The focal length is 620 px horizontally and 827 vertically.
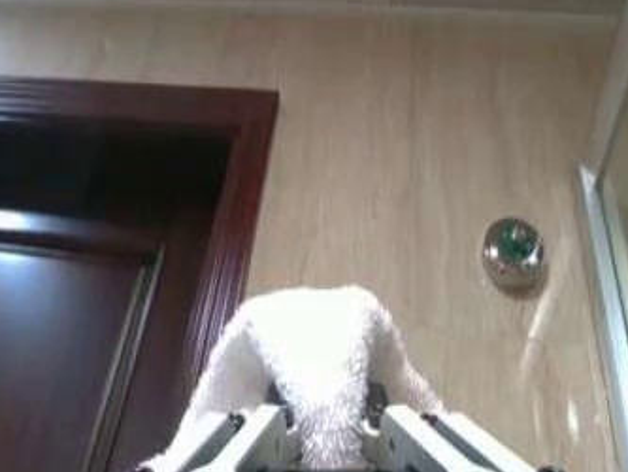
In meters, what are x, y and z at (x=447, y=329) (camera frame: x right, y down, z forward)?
(0.187, 0.098, 0.875)

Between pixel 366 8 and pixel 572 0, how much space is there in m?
0.40

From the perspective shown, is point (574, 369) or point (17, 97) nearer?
point (574, 369)

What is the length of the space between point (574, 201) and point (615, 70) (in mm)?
178

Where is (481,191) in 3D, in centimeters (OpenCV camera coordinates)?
(27.1, -5.6, 100.3)

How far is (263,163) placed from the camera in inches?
41.05

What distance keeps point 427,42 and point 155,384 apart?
708mm

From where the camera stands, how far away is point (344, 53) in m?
1.20

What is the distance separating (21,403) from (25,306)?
15.0 cm

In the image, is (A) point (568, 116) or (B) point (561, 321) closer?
(B) point (561, 321)

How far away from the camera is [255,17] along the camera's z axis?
4.176ft

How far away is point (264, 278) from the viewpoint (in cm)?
93.3

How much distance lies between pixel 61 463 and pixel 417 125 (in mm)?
715

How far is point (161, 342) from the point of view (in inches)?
39.34

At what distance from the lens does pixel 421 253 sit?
946 mm

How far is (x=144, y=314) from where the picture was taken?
1.03 meters

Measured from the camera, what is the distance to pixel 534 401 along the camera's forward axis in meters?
0.82

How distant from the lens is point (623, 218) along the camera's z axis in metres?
0.88

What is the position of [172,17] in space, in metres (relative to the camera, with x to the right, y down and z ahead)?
(-0.310, -0.355, 1.288)

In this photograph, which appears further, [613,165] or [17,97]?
[17,97]

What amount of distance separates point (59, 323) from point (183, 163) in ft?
0.99
